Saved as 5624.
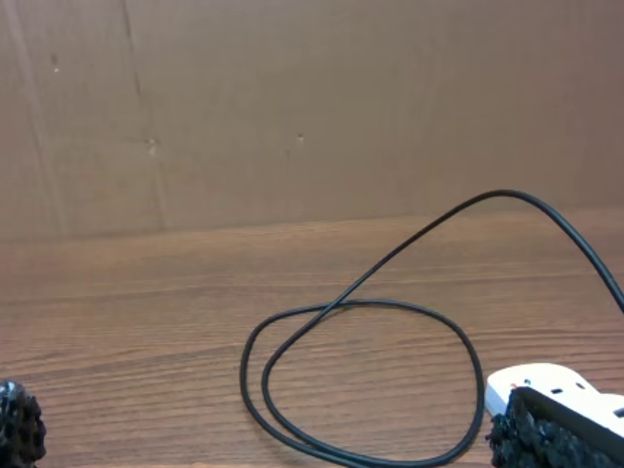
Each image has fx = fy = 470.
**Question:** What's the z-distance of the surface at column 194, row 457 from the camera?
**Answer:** The depth is 302 millimeters.

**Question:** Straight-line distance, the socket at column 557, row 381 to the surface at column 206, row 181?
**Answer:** 453 millimeters

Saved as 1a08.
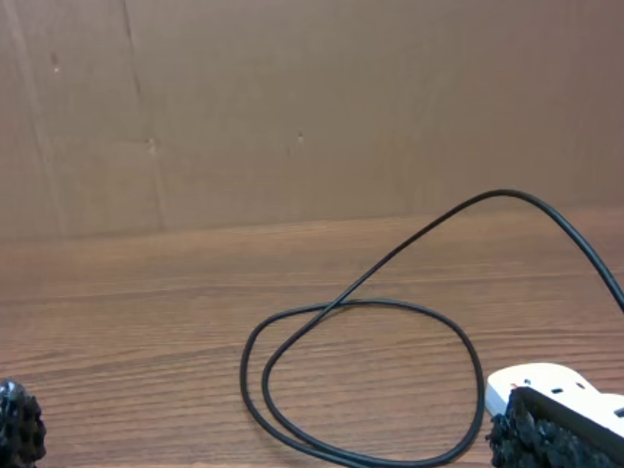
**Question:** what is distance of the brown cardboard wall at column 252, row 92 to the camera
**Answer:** About 575 millimeters.

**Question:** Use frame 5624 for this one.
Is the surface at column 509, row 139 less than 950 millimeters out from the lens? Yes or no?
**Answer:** Yes.

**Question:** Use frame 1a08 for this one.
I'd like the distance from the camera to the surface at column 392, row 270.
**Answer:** 511 millimeters from the camera.

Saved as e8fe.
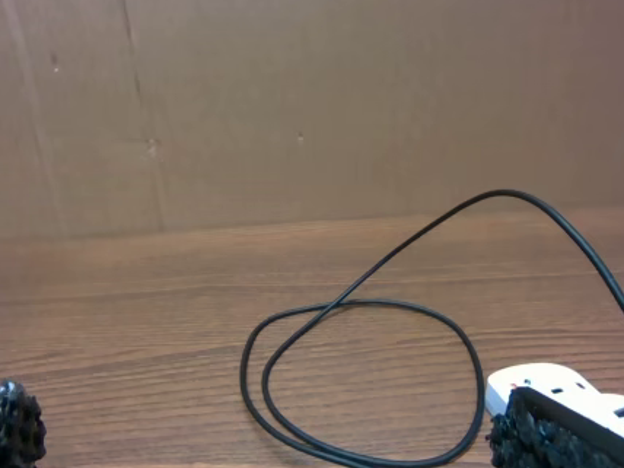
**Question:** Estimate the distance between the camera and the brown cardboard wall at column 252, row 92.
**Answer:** Somewhere near 575 millimeters.

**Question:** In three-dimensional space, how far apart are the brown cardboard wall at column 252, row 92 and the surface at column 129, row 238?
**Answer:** Approximately 255 millimeters.

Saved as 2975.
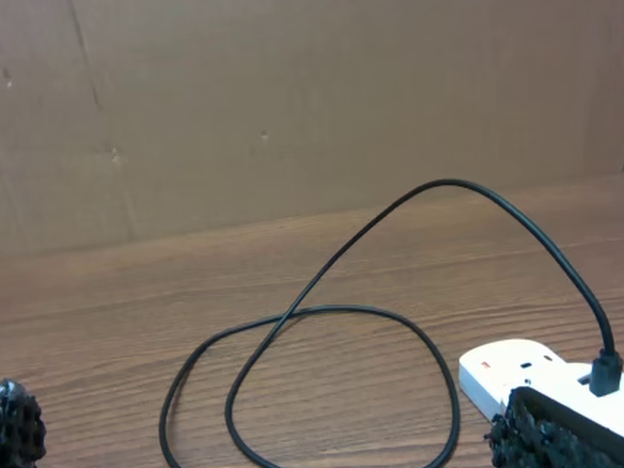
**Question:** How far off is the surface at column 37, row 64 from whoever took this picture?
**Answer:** Close to 532 millimeters.

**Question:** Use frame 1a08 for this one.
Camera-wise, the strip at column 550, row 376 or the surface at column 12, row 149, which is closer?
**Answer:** Closer: the strip at column 550, row 376

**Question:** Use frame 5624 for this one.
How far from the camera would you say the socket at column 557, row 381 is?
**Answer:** Estimated at 320 millimeters.

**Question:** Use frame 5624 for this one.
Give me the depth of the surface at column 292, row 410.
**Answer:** The surface at column 292, row 410 sits about 337 millimeters away.

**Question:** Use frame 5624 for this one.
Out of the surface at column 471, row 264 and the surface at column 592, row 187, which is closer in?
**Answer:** I'd say the surface at column 471, row 264.

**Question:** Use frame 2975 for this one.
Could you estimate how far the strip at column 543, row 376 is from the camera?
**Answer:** Roughly 285 millimeters.

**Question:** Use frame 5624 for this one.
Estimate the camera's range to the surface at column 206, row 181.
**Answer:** It's 617 millimeters away.

